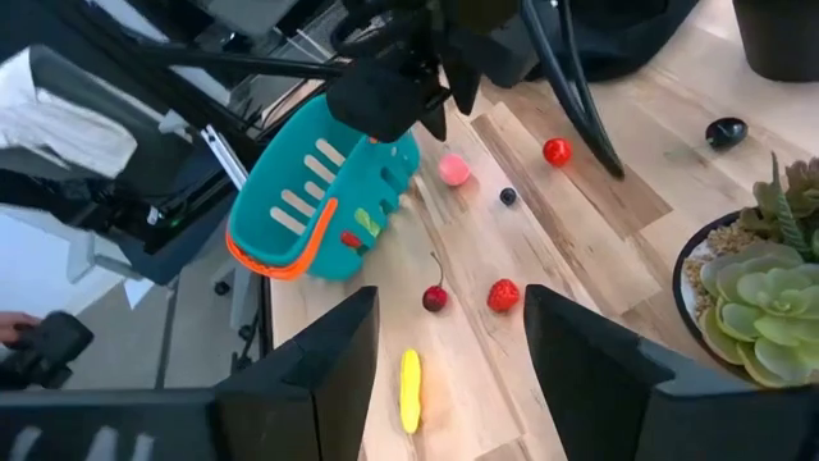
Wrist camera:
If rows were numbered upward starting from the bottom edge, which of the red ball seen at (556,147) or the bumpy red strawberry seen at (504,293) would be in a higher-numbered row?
the red ball
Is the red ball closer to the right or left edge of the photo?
right
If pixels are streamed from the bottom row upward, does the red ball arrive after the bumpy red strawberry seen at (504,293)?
yes
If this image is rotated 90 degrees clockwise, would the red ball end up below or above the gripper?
below
